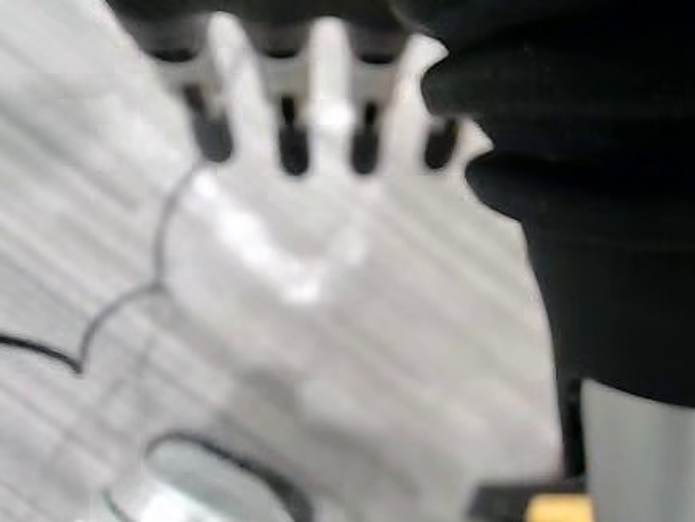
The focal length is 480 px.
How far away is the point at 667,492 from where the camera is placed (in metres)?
0.066

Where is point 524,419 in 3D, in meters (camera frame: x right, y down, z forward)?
(0.228, 0.204, 0.641)

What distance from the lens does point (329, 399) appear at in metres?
0.549

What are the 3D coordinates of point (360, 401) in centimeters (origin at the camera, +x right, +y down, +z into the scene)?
(1.5, 16.4, 56.2)

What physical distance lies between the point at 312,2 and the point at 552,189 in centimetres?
6.4

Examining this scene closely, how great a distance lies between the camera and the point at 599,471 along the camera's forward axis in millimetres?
74

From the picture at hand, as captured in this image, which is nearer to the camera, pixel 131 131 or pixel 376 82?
pixel 376 82

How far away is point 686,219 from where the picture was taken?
5.0 cm

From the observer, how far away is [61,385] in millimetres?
450

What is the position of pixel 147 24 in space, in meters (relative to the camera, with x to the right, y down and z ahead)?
(-0.041, -0.048, 0.096)

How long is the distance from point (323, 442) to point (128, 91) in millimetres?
496

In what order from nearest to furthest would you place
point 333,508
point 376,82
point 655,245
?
point 655,245, point 376,82, point 333,508

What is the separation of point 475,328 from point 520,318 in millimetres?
83

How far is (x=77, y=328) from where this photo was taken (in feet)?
1.554

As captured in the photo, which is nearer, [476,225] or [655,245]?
[655,245]

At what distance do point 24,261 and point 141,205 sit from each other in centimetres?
13.6

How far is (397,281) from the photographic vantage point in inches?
25.68

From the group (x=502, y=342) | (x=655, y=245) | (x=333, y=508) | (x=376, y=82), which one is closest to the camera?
(x=655, y=245)

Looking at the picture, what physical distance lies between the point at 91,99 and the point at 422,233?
47.3 centimetres

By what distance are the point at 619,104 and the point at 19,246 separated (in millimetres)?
570

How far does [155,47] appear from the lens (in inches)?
4.12

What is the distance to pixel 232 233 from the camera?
58.4 cm

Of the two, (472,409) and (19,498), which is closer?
(19,498)
